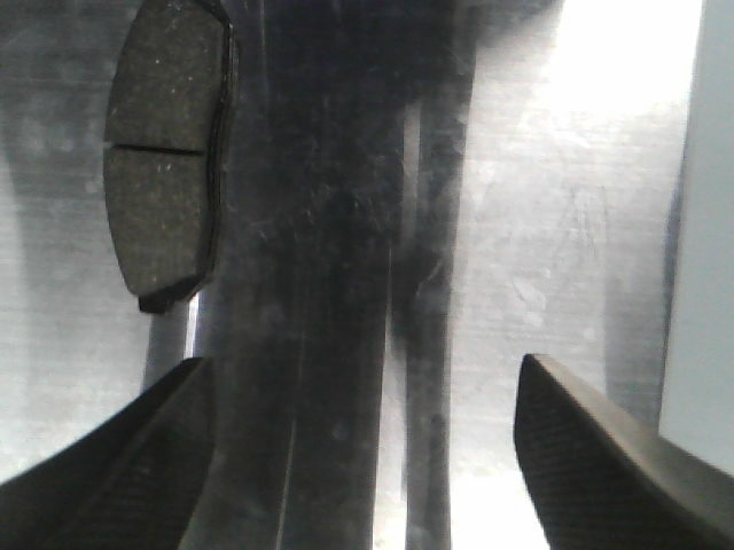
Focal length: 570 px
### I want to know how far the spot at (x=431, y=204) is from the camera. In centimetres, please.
19.9 centimetres

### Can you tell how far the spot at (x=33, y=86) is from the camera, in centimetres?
20.1 centimetres

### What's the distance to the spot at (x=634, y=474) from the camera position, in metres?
0.075 metres

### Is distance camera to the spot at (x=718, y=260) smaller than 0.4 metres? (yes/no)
yes

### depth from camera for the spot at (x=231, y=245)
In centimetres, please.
20.3 centimetres

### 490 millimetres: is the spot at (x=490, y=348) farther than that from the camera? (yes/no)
no

